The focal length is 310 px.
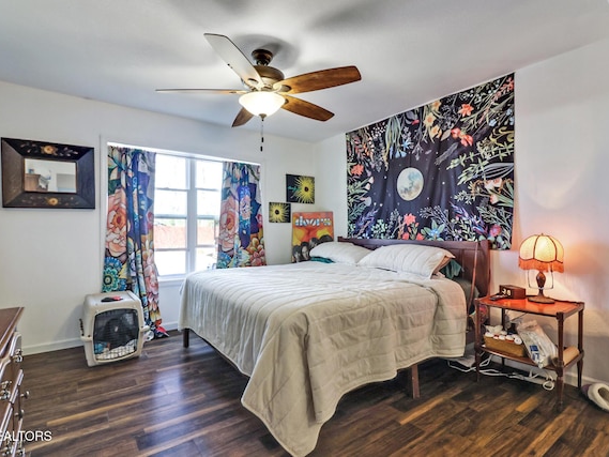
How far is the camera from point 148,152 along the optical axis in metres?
3.51

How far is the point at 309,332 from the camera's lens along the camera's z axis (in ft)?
5.43

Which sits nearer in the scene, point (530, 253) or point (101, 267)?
point (530, 253)

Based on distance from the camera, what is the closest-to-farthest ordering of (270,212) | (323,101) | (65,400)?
(65,400)
(323,101)
(270,212)

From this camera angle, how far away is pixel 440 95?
10.1ft

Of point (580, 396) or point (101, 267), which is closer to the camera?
point (580, 396)

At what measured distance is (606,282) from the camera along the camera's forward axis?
2.24 meters

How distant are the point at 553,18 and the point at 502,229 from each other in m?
1.51

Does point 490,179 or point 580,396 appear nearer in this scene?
point 580,396

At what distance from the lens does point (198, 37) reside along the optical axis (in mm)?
2085

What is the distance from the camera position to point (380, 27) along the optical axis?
2.01m

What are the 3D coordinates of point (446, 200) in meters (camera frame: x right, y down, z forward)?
(1.39, -0.27, 3.13)

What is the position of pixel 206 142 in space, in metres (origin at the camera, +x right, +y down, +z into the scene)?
(-1.19, -1.04, 3.78)

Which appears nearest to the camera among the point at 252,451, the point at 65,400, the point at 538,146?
the point at 252,451

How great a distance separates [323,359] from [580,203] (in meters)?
2.22

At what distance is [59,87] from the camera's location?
9.24 feet

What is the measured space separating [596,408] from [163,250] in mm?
4013

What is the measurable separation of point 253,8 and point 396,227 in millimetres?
2571

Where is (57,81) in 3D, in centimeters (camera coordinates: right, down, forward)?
(-217, -129, 271)

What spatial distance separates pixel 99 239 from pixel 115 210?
0.33m

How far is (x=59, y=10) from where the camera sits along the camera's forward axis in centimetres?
181

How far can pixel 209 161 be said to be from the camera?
396 cm

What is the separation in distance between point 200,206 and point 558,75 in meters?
3.67
